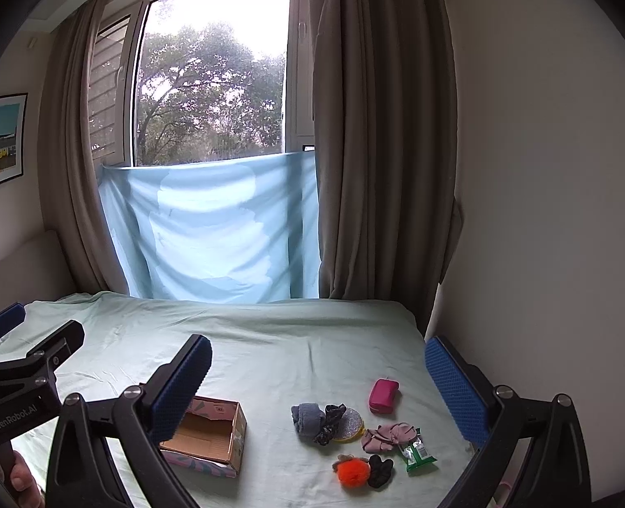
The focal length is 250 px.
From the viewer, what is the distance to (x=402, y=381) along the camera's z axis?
26.69 inches

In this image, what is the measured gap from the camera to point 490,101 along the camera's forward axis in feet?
1.78

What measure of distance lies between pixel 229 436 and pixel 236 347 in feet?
1.16

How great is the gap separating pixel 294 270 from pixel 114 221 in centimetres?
108.9

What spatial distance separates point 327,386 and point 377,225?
2.019 ft

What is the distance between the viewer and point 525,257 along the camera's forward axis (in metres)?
0.51

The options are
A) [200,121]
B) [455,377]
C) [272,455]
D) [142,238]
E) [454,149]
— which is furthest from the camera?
[142,238]

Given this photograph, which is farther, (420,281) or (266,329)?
(420,281)

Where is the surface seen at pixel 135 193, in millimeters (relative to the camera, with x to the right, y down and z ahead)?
(-930, -326, 1075)

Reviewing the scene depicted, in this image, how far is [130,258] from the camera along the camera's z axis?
1207mm

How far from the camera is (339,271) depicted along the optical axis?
3.286ft

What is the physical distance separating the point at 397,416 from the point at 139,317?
3.579ft

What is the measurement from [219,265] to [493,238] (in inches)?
47.96

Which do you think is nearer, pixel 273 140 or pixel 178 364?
pixel 178 364

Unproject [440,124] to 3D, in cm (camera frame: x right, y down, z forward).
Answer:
(45.0, -46.6, 72.9)

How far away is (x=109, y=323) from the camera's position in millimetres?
860

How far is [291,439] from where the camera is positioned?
0.52 m

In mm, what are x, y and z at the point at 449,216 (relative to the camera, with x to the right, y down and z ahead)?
(524, -150, 865)

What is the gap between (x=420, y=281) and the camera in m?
1.04

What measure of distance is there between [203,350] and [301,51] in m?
1.19

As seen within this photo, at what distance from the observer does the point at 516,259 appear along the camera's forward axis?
550mm

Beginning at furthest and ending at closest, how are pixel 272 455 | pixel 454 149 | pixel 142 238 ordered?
pixel 142 238
pixel 454 149
pixel 272 455

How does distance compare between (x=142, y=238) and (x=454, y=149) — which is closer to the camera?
(x=454, y=149)
